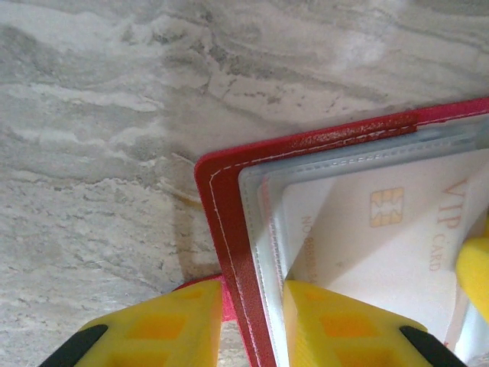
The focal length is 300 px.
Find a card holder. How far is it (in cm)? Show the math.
Position in the image: (369, 221)
Endpoints: (255, 269), (463, 240)
Size in pixels = √((463 - 255)² + (269 - 240)²) = 210 px
Actual size ≈ 6.3 cm
Distance = focal length · actual size / size in pixels = 300 · 6.3 / 210 = 9.0 cm
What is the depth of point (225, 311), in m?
0.10
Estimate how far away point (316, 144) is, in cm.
7.7
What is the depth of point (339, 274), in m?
0.09
